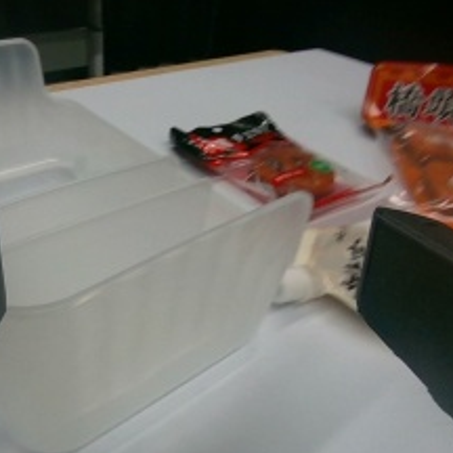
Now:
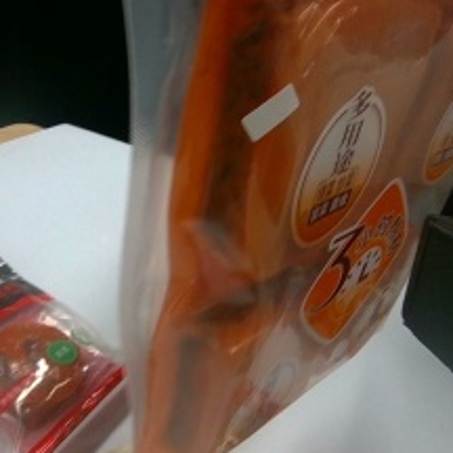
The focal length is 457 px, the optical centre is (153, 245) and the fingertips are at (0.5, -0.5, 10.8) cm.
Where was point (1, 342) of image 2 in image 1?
[273, 155]
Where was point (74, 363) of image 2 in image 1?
[329, 173]
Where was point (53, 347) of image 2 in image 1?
[313, 163]
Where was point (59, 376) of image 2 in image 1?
[319, 177]
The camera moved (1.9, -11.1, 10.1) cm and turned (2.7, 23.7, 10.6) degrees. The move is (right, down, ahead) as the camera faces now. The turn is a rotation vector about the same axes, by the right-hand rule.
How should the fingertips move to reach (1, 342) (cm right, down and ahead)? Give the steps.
In image 1: (273, 155)
Lens distortion: small
Without the rotation = (273, 155) rotated by (-2.7, -23.7, -10.6) degrees = (65, 176)
Shift in y = 176 - 342 = -166 px
Pixels from centre = 176 - 245 = -69 px
Depth = (focal length * move down - pixels from centre * move ahead) / shift = (457 * (-11.1) - (-69) * 10.1) / (-166) = (-5072.7 - (-696.9)) / (-166) = -4375.8 / (-166) = 26.4 cm
Right of the camera = (x - centre x) * depth / focal length = (1 - 153) * 26.4 / 457 = -8.8 cm
Down from the camera = (y - centre y) * depth / focal length = (342 - 245) * 26.4 / 457 = 5.6 cm
From the fingertips = (right, down, depth) - fingertips = (-8.8, 5.6, 26.4) - (0.5, -0.5, 10.8) = (-9.3, 6.1, 15.6) cm
Between the fingers? no
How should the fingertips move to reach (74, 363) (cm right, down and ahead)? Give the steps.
In image 1: (329, 173)
Lens distortion: small
Without the rotation = (329, 173) rotated by (-2.7, -23.7, -10.6) degrees = (119, 187)
Shift in y = 187 - 363 = -176 px
Pixels from centre = 187 - 245 = -58 px
Depth = (focal length * move down - pixels from centre * move ahead) / shift = (457 * (-11.1) - (-58) * 10.1) / (-176) = (-5072.7 - (-585.8)) / (-176) = -4486.9 / (-176) = 25.5 cm
Right of the camera = (x - centre x) * depth / focal length = (74 - 153) * 25.5 / 457 = -4.4 cm
Down from the camera = (y - centre y) * depth / focal length = (363 - 245) * 25.5 / 457 = 6.6 cm
From the fingertips = (right, down, depth) - fingertips = (-4.4, 6.6, 25.5) - (0.5, -0.5, 10.8) = (-4.9, 7.1, 14.7) cm
Between the fingers? no
